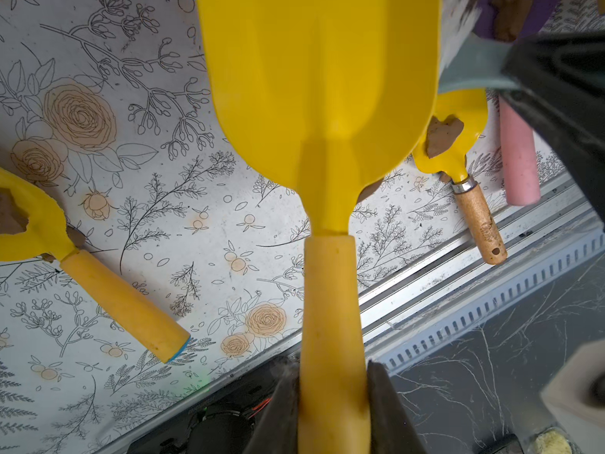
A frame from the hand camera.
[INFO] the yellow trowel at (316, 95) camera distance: 8.4 centimeters
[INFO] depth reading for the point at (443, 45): 8.3 centimeters
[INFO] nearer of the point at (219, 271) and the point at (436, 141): the point at (436, 141)
